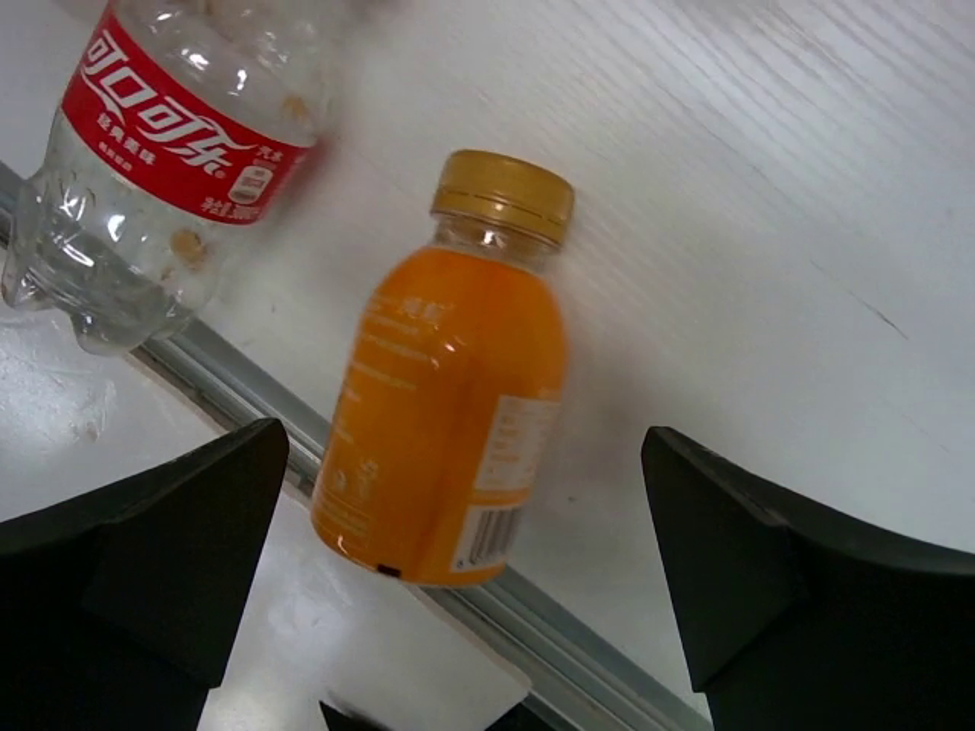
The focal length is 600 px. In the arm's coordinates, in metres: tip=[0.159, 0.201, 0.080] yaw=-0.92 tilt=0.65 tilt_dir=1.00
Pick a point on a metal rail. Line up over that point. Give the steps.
Metal rail: at (229, 399)
Going straight down, the gripper lands at: (466, 436)
Gap right in the picture ≈ -0.125 m
Gap up in the picture ≈ -0.024 m, after correcting for the viewing angle (in raw pixels, the point is above the landing spot)
Picture right, in the arm's axes = (cos(yaw), sin(yaw)) = (cos(-0.92), sin(-0.92)) = (0.606, -0.796)
Picture up, in the arm's axes = (-sin(yaw), cos(yaw)) = (0.796, 0.606)
Move = gap right × picture right + gap up × picture up = -0.125 × (0.606, -0.796) + (-0.024) × (0.796, 0.606) = (-0.095, 0.085) m
New position = tip + move = (0.159, 0.201) + (-0.095, 0.085) = (0.064, 0.286) m
Length of the move = √((-0.095)² + 0.085²) = 0.127 m
Lined up before moving (within 0.02 m)? 0.127 ≥ 0.02, so no
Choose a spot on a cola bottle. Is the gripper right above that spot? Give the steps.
Cola bottle: at (166, 137)
Going straight down, the gripper lands at: (466, 436)
Gap right in the picture ≈ -0.086 m
Gap up in the picture ≈ 0.073 m
Picture right, in the arm's axes = (cos(yaw), sin(yaw)) = (cos(-0.92), sin(-0.92)) = (0.606, -0.796)
Picture up, in the arm's axes = (-sin(yaw), cos(yaw)) = (0.796, 0.606)
Move = gap right × picture right + gap up × picture up = -0.086 × (0.606, -0.796) + 0.073 × (0.796, 0.606) = (0.006, 0.113) m
New position = tip + move = (0.159, 0.201) + (0.006, 0.113) = (0.165, 0.314) m
Length of the move = √(0.006² + 0.113²) = 0.113 m
Lined up (within 0.02 m)? 0.113 ≥ 0.02, so no
